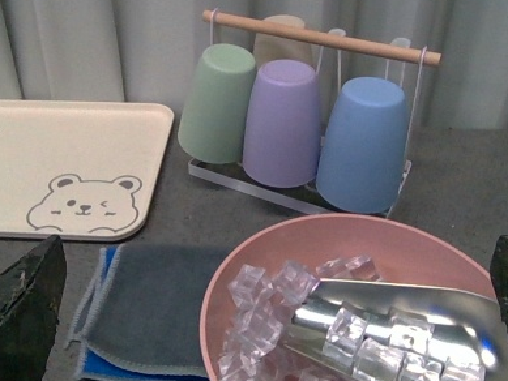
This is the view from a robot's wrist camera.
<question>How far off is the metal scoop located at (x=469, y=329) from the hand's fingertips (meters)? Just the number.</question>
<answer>0.262</answer>
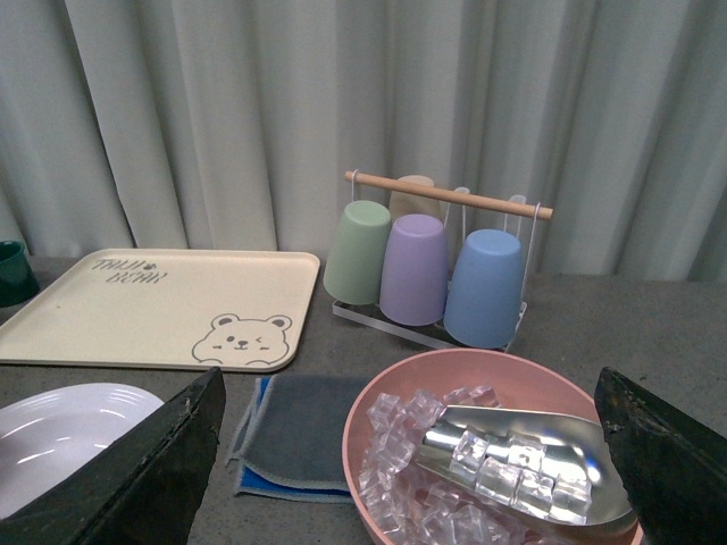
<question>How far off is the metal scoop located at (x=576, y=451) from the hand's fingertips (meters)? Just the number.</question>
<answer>0.261</answer>
